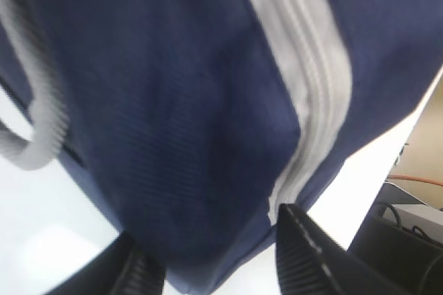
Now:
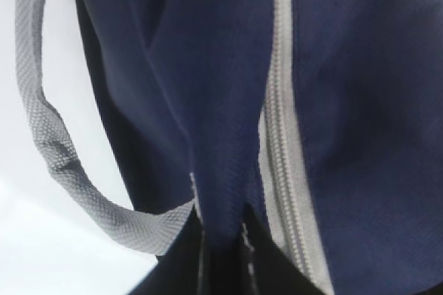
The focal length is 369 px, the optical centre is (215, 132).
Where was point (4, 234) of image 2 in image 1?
out of view
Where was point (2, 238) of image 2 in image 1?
out of view
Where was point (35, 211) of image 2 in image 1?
out of view
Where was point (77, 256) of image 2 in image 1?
[15, 271]
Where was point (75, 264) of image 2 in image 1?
[13, 282]
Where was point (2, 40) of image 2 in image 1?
out of view
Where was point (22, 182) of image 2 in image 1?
out of view
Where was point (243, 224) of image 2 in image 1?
on the gripper
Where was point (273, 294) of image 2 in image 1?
on the gripper
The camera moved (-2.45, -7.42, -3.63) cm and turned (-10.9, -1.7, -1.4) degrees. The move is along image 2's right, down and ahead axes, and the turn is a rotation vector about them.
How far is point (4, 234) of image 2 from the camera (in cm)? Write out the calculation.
Match in image 1: out of view, so can't triangulate
Estimated depth ≈ 38.1 cm
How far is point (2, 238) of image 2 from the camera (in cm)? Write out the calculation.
Match in image 1: out of view, so can't triangulate
Estimated depth ≈ 38.1 cm
